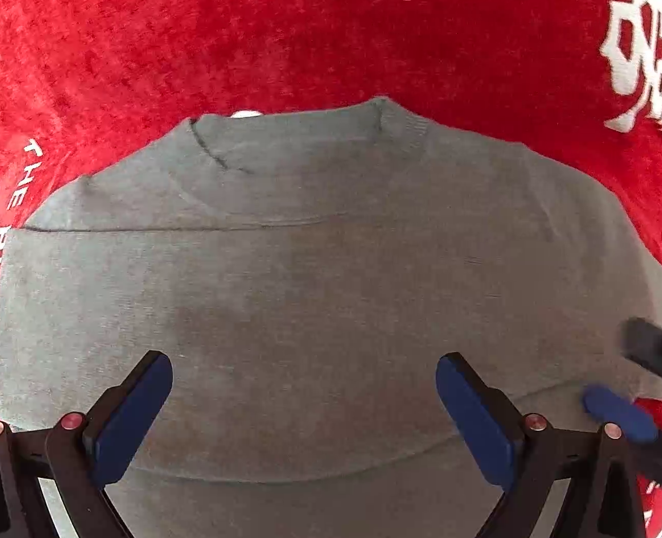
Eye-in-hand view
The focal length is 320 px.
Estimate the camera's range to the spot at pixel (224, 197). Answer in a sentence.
The camera is 17.6 cm from the spot at pixel (224, 197).

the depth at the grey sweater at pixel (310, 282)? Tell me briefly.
Around 16.0 cm.

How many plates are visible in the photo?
There are no plates visible in the photo.

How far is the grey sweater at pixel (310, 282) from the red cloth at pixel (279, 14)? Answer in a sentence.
My estimate is 14.4 cm.

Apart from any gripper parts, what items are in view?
A grey sweater and a red cloth with white lettering.

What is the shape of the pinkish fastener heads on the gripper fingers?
The fastener heads are round.

